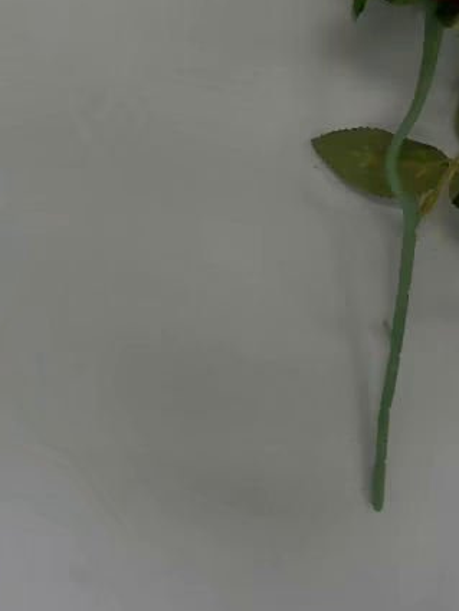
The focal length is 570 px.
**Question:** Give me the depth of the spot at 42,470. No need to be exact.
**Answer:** 28 cm

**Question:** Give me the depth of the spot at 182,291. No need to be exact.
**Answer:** 26 cm

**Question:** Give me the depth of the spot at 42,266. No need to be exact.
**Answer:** 25 cm

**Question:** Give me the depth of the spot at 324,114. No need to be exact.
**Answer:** 24 cm

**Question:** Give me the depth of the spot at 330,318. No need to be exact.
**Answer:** 28 cm

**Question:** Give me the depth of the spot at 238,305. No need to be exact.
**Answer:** 27 cm

